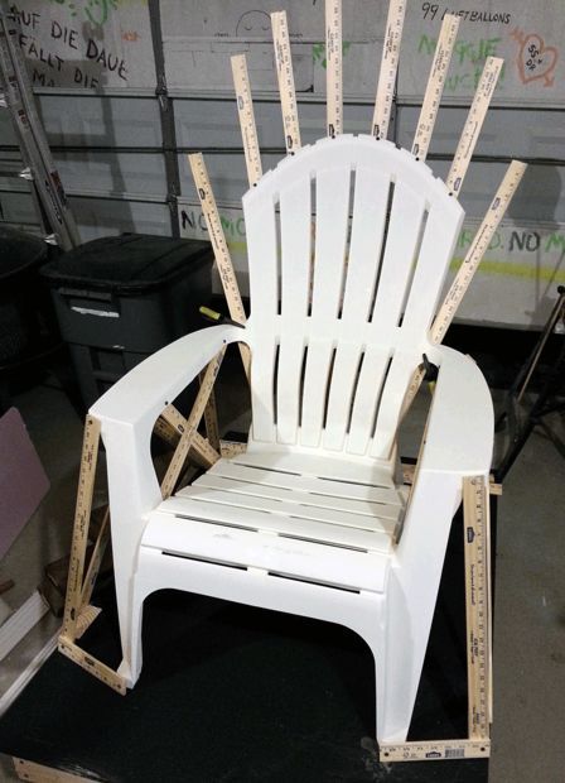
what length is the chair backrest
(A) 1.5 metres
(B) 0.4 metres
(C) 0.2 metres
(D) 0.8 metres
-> D
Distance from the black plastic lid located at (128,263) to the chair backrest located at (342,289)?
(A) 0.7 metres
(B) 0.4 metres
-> A
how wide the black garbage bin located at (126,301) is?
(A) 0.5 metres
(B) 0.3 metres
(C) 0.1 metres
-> A
